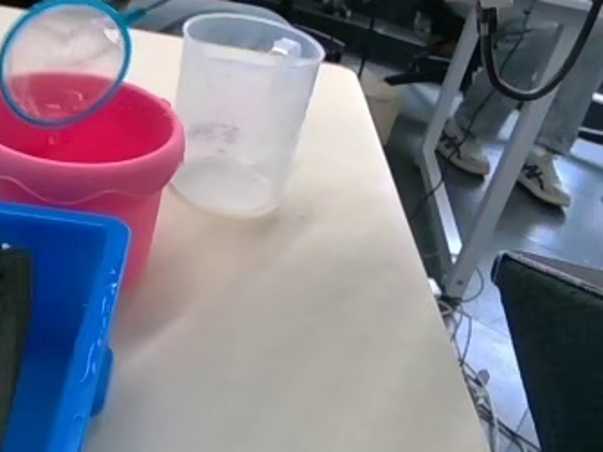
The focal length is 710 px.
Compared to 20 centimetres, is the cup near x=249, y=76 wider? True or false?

False.

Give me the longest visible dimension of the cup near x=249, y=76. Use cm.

12.3 centimetres.

